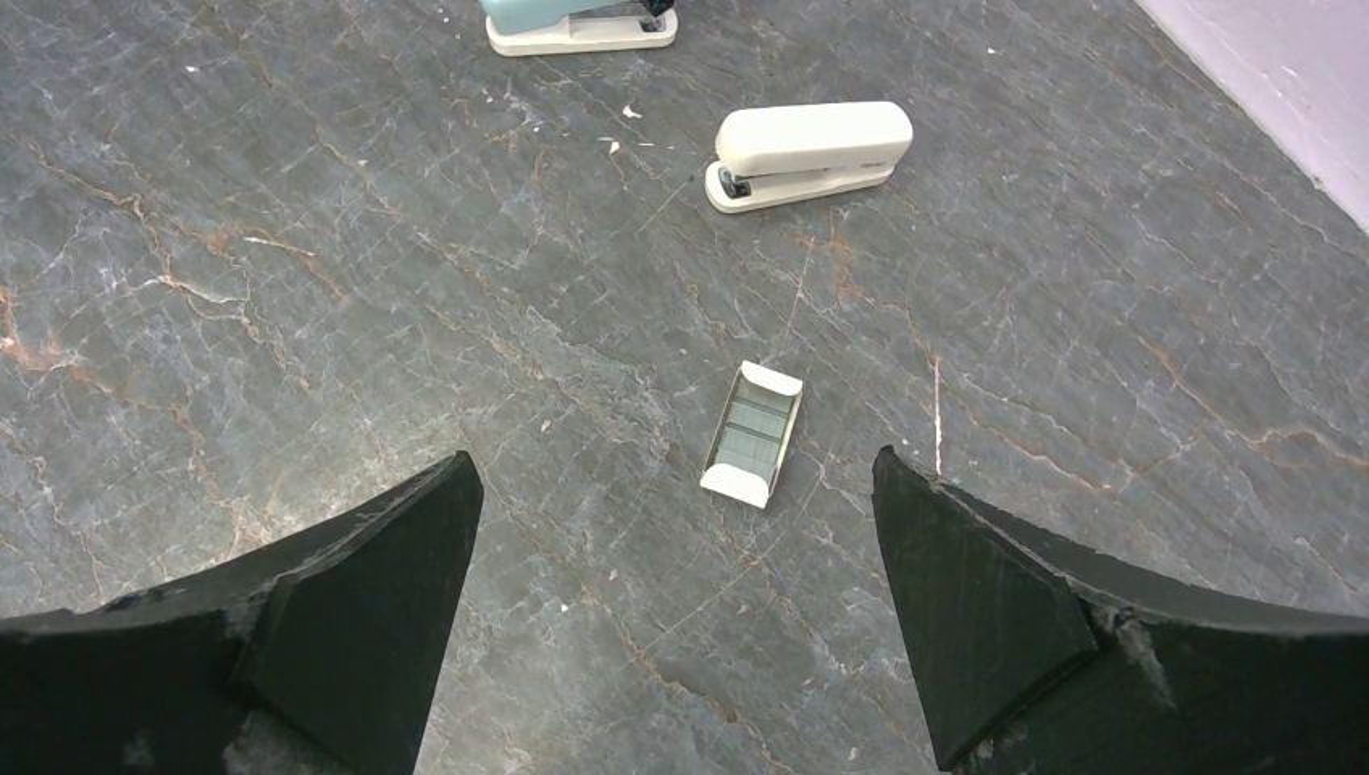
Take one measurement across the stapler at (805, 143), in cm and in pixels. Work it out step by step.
Real size ≈ 4.8 cm
Opposite edges: (798, 105), (816, 196)
Apparent size = sqrt((816 - 798)^2 + (196 - 105)^2) = 93 px
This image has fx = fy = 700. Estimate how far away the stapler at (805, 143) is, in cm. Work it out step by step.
Depth = focal length * real size / apparent size = 700 * 4.8 / 93 = 36.1 cm
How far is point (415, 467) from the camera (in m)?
0.303
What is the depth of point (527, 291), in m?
0.338
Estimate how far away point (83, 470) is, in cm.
28.7
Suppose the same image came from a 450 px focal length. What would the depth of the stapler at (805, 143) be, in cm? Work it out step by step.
Depth = focal length * real size / apparent size = 450 * 4.8 / 93 = 23.2 cm
